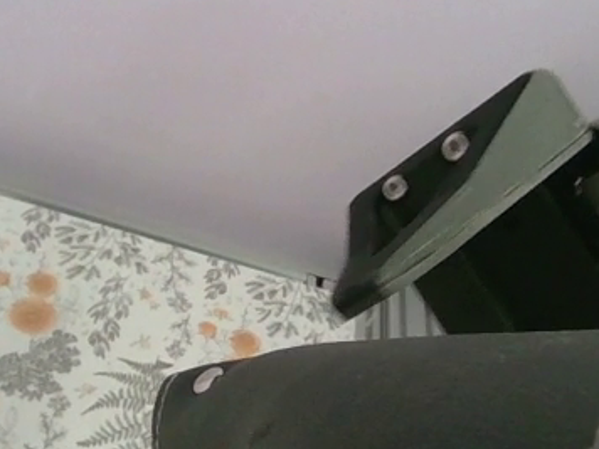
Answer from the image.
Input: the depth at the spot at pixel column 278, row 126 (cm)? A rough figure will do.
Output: About 76 centimeters from the camera.
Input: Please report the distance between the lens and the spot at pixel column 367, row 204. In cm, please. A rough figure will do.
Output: 19 centimeters, roughly.
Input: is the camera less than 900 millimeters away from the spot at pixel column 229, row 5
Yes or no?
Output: yes
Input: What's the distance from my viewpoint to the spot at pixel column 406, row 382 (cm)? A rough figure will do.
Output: Around 8 centimeters.
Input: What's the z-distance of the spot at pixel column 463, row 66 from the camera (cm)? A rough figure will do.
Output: About 71 centimeters from the camera.
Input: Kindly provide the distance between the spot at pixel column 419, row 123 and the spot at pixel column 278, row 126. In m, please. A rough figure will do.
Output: Best guess: 0.14 meters.
